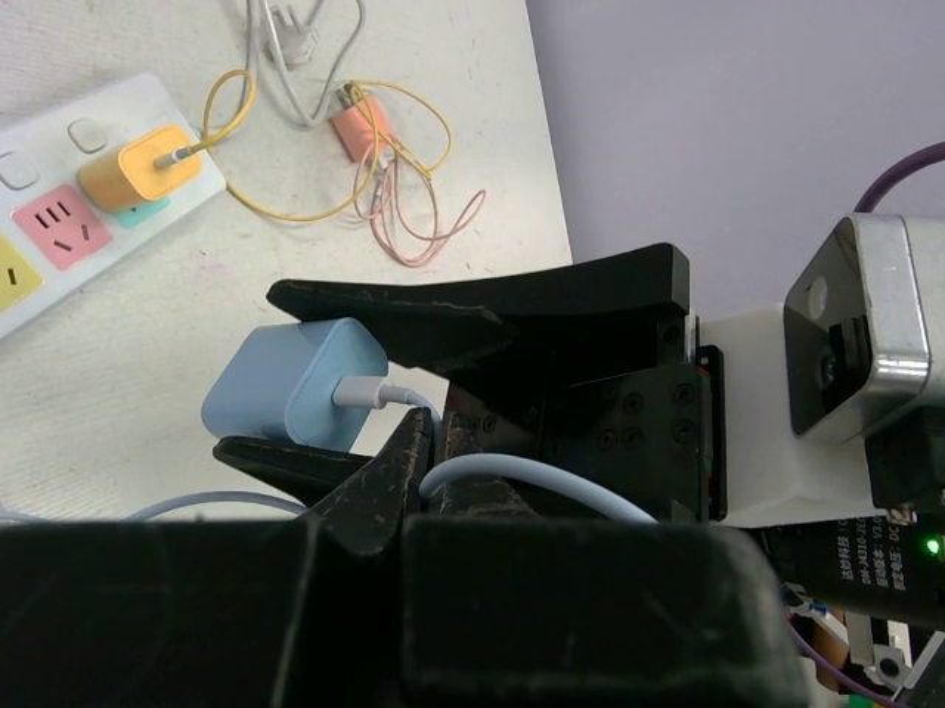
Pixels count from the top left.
Prompt: What's the remaining forward stroke to the yellow plug at 120,180 (mm)? Roughly is fine.
Response: 161 mm

Prompt: What's the remaining forward stroke to the white power strip at 61,242 (mm)? Roughly is fine.
Response: 145 mm

Prompt: Is it a move to the right to line the TCP up with the white power strip at 61,242?
Response: no

Prompt: Checking alignment with the yellow plug at 120,180: does the arm go left or right?
Response: left

